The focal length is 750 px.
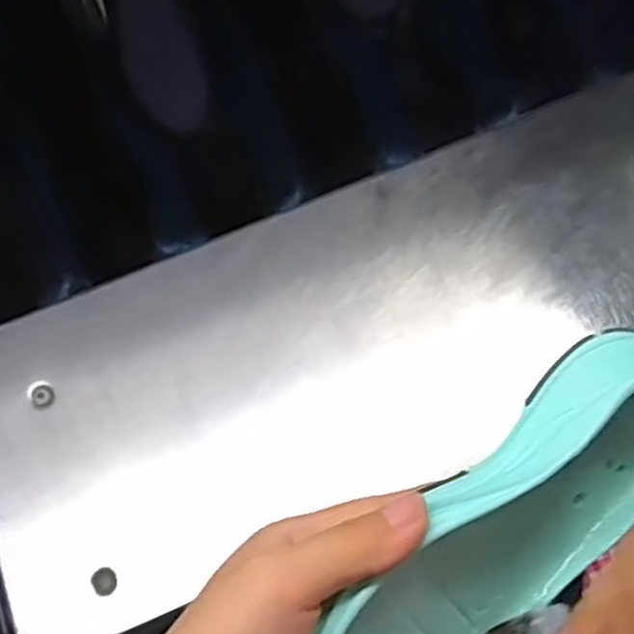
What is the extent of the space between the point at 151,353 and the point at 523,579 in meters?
0.357

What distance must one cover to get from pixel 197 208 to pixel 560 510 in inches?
18.04

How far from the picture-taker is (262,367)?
549mm

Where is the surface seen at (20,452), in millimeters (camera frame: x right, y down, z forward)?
(-200, 96, 558)

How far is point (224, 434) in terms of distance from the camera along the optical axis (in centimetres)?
53.7

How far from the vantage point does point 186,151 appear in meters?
0.675

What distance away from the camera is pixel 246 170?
2.187 ft

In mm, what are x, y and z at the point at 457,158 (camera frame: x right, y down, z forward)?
(109, -120, 587)

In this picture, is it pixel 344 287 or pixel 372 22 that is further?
pixel 372 22

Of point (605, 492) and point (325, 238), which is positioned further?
point (325, 238)

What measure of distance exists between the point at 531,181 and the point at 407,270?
0.121 metres

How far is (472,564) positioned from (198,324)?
344 millimetres

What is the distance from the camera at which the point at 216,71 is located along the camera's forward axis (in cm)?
68.7

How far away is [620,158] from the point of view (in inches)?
22.50

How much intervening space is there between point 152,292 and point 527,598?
379 millimetres

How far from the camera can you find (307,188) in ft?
2.112

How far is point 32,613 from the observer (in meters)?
0.523

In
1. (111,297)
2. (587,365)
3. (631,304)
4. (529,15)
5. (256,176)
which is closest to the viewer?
(587,365)

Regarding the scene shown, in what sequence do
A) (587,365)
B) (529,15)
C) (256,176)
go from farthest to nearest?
1. (529,15)
2. (256,176)
3. (587,365)

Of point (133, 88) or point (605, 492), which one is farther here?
point (133, 88)

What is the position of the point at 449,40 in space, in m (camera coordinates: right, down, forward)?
(0.117, -0.234, 0.674)

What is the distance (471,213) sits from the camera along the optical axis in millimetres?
569

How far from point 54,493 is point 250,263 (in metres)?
0.208
